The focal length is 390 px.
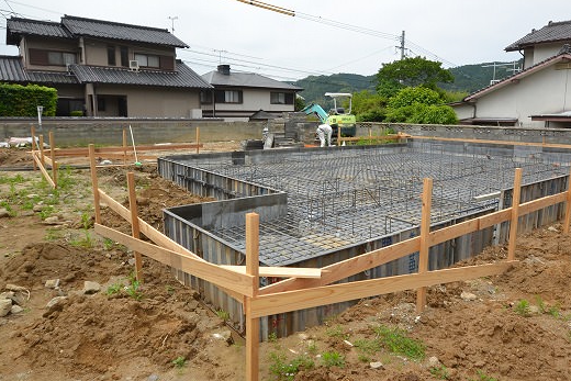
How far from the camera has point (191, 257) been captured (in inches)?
125

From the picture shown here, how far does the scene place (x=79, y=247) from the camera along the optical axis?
5623 millimetres

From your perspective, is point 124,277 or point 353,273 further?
point 124,277

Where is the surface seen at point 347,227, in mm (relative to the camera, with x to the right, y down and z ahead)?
(899, 517, 5419)

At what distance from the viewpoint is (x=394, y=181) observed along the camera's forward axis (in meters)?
8.30

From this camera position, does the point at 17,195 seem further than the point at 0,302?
Yes

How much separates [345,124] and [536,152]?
8.11 meters

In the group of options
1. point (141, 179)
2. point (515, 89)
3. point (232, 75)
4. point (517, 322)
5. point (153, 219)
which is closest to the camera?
point (517, 322)

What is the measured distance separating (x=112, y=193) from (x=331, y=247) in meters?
6.16

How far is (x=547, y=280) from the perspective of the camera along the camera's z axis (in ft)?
13.1

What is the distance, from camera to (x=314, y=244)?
4922 mm

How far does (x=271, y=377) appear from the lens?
2.97m

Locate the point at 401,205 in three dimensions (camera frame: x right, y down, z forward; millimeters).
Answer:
(1991, 257, 6391)

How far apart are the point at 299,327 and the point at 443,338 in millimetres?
1250

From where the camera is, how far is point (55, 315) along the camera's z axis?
392cm

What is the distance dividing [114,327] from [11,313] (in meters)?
1.30

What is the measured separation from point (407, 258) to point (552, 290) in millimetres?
1589

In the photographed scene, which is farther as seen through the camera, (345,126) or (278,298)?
(345,126)

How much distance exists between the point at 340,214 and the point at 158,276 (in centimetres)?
271

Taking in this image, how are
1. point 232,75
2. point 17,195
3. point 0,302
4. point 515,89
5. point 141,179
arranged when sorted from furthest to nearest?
point 232,75, point 515,89, point 141,179, point 17,195, point 0,302

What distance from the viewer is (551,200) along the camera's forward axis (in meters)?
5.10

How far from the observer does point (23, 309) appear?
4.32 metres

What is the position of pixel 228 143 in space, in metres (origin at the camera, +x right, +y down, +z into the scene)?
(-2.63, -2.35, 19.37)
